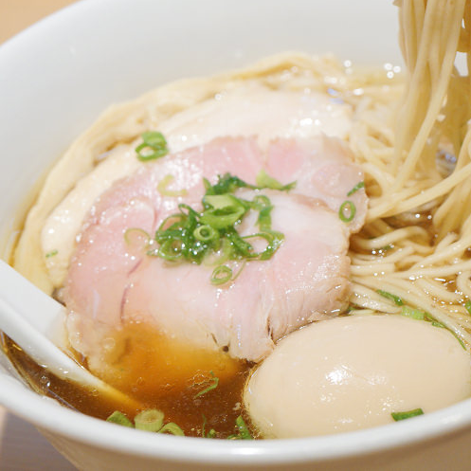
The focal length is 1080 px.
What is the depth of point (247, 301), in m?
0.26
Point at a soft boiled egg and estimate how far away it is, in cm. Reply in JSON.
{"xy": [357, 375], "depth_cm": 23.9}
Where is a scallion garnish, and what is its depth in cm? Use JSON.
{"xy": [219, 227], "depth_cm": 27.1}
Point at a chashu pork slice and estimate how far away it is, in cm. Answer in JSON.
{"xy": [188, 287], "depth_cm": 26.4}
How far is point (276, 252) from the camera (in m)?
0.27
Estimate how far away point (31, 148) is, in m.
0.30
